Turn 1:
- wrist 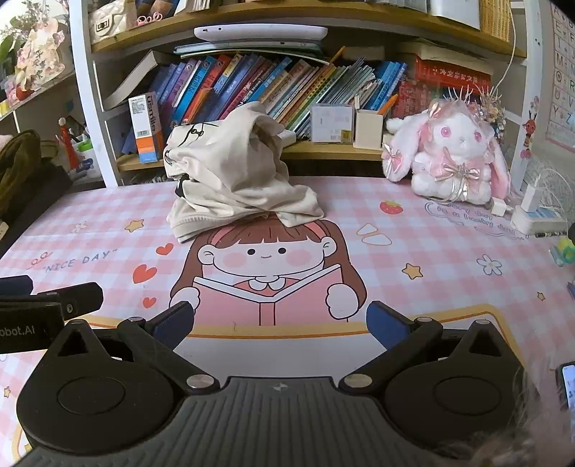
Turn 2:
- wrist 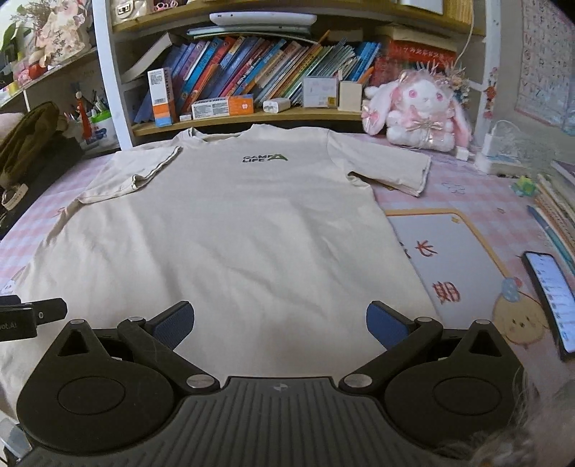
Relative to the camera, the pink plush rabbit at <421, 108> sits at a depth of 17in.
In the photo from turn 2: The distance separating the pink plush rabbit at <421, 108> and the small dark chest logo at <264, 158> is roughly 13in.
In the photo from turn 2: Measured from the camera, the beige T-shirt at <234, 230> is 12in away.
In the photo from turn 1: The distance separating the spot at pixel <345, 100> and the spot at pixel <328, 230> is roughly 12in.
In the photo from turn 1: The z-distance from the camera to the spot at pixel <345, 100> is 18in.
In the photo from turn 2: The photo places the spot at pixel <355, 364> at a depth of 7in.
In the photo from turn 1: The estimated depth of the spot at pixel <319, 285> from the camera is 11in.
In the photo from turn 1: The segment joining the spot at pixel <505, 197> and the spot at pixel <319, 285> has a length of 15in.
